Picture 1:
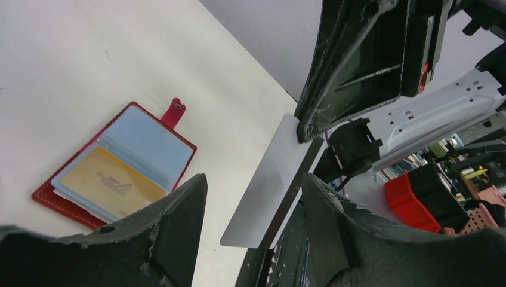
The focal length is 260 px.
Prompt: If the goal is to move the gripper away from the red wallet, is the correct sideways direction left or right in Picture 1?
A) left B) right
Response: B)

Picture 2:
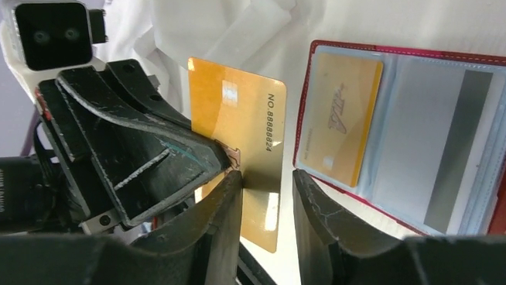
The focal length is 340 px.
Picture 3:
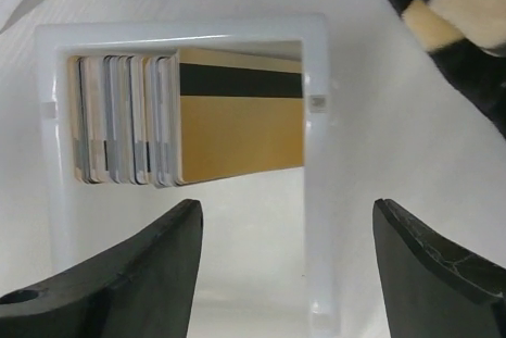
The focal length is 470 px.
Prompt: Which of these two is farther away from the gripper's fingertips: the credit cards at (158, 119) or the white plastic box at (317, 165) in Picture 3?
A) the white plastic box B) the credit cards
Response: B)

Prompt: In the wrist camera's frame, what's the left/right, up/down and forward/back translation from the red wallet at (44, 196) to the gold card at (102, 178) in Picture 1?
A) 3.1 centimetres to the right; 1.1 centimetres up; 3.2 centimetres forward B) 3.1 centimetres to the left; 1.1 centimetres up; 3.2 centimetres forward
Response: A)

